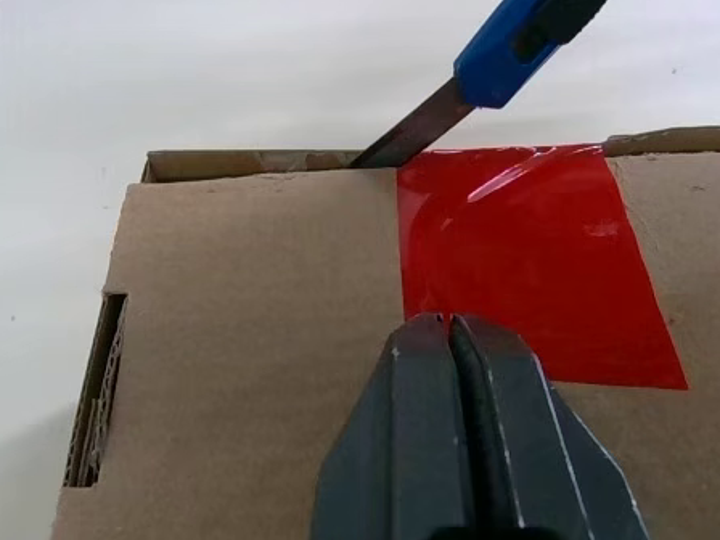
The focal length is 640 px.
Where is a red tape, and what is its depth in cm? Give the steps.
Pixel: (518, 238)
Opposite edges: (403, 274), (645, 266)
Size in the image = √((645 − 403)² + (274 − 266)²) = 242 px
Real size ≈ 4.5 cm
Depth = focal length × real size ÷ size in the image = 640 × 4.5 ÷ 242 = 11.9 cm
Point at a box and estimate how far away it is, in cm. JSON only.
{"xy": [261, 286], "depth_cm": 11.3}
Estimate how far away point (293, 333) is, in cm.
10.8
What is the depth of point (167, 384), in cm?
10.3
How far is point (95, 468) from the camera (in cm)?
9.2
